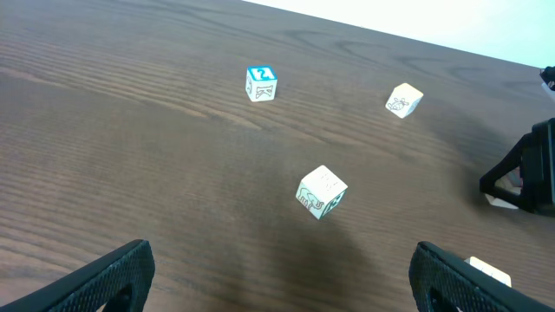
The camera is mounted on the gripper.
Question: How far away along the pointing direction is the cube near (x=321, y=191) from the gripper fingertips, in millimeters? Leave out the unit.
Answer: 127

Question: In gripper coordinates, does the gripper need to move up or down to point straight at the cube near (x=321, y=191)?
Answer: down

